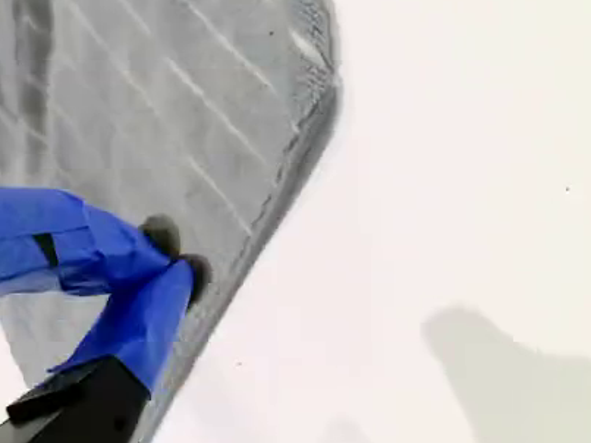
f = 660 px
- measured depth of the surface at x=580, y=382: 0.184 meters.
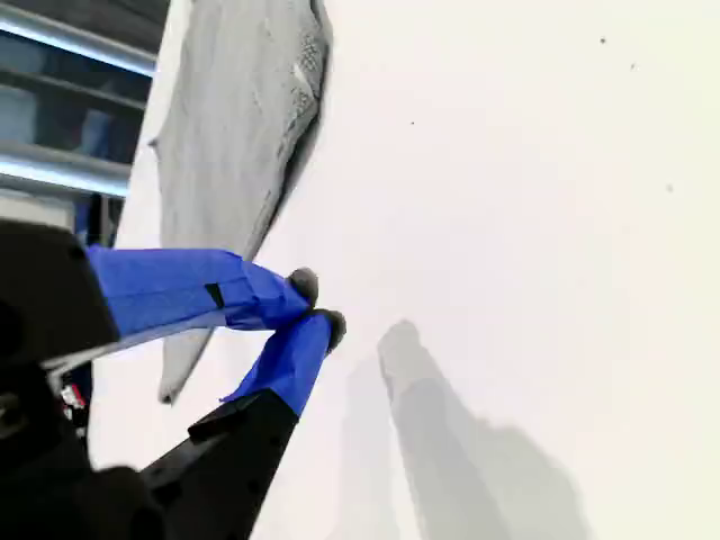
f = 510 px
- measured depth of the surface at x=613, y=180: 0.097 meters.
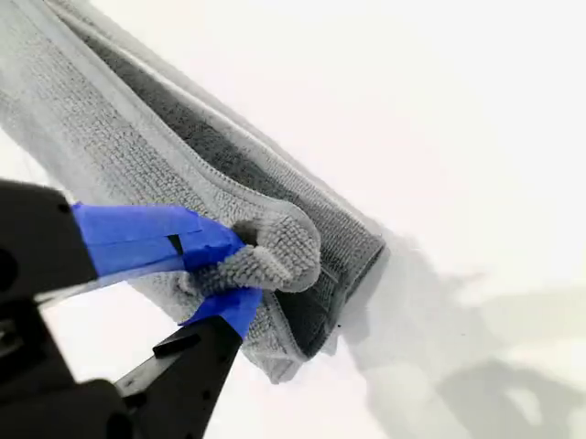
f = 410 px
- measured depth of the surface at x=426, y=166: 0.147 meters.
